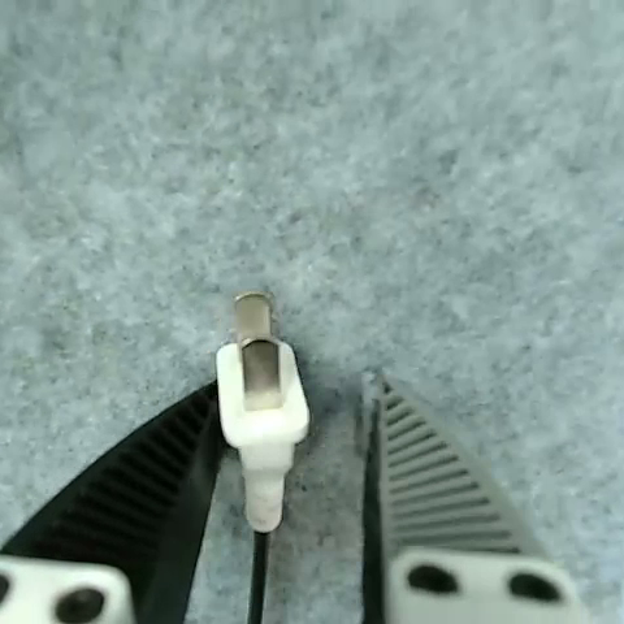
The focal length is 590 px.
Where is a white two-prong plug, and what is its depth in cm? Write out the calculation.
Pixel: (264, 410)
Opposite edges: (222, 422), (306, 401)
Span in pixels = sqrt((306 - 222)^2 + (422 - 401)^2) = 87 px
Actual span ≈ 1.6 cm
Depth = focal length * actual span / span in pixels = 590 * 1.6 / 87 = 10.9 cm
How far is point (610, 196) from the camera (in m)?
0.103
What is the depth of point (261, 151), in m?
0.096
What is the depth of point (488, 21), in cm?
8.8
